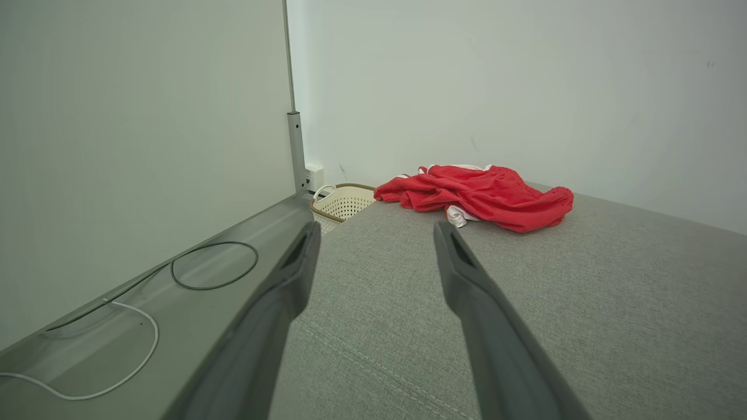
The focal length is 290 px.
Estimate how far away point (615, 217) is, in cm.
38.8
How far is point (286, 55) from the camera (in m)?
0.863
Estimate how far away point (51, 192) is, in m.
0.490
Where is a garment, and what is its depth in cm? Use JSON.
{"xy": [479, 195], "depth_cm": 36.0}
